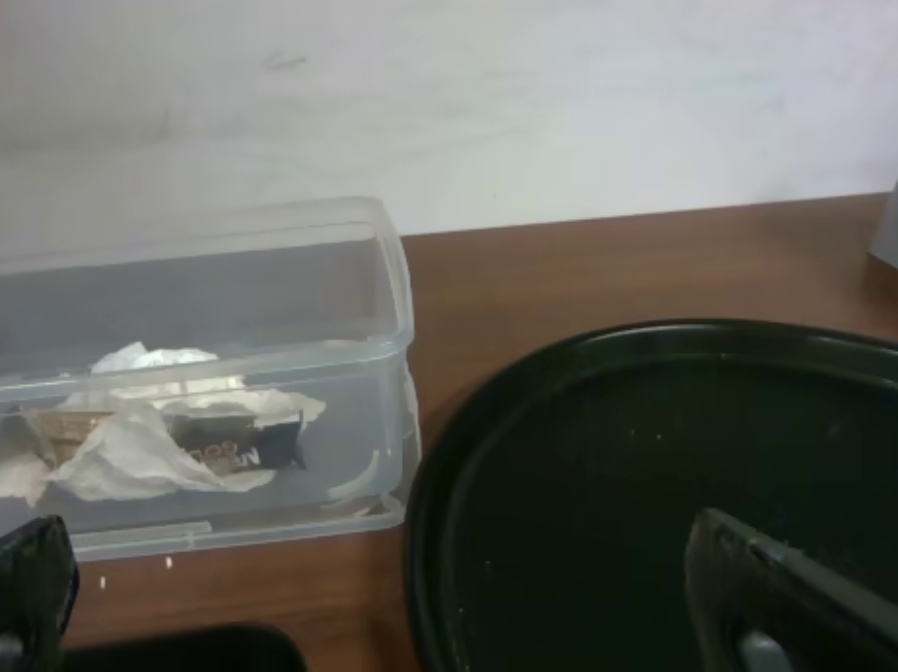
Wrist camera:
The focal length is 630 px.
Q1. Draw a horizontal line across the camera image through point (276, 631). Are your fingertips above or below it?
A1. above

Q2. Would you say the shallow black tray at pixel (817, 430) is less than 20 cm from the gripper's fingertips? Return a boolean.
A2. false

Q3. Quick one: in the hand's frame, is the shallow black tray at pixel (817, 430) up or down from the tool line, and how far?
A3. down by 13.3 cm

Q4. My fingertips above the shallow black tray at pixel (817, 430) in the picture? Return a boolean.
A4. false

